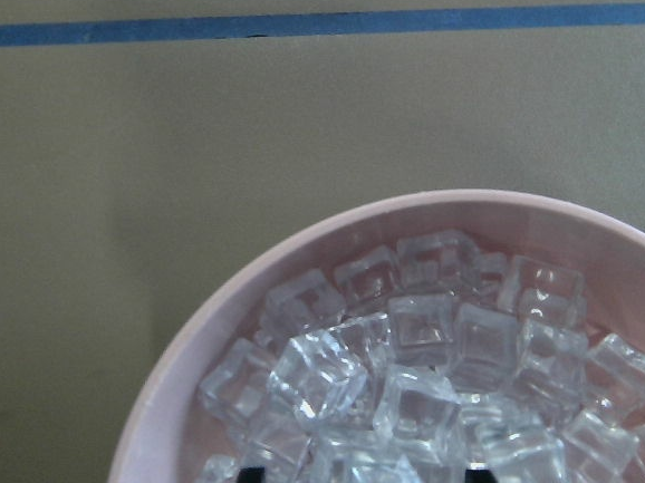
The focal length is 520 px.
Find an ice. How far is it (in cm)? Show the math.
Position in the image: (625, 376)
Edges: (592, 409), (637, 351)
Apparent size = √((637 - 592)² + (409 - 351)²) = 73 px
Actual size ≈ 2.7 cm
Depth = focal length × actual size / apparent size = 520 × 2.7 / 73 = 19.2 cm
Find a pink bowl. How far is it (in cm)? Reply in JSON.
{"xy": [169, 437], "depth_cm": 16.7}
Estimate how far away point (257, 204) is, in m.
0.24
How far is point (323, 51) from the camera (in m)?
0.24
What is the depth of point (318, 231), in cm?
14.0
